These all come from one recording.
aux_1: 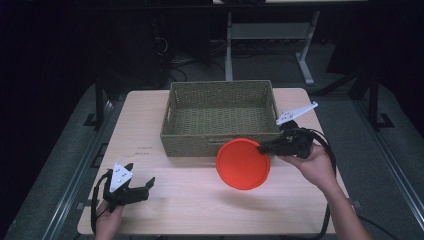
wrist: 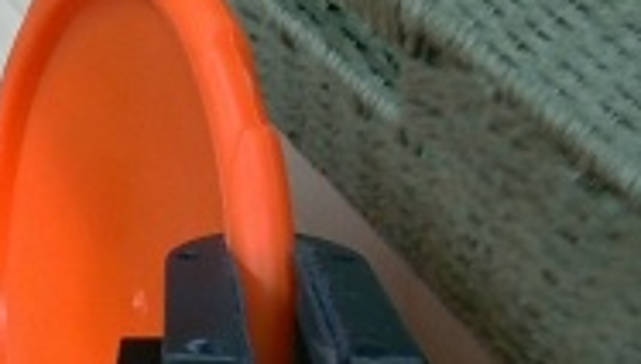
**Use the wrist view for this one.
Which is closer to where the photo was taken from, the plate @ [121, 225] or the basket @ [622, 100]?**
the plate

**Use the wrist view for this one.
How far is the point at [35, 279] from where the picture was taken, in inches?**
about 9 in

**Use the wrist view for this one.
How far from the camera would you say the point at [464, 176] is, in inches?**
about 8 in

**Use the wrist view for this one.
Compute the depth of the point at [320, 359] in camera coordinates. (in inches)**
about 3 in

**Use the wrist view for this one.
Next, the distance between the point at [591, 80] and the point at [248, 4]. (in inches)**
about 6 in

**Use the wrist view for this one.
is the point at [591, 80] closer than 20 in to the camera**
yes

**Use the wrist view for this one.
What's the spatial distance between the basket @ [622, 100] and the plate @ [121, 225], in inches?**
about 8 in

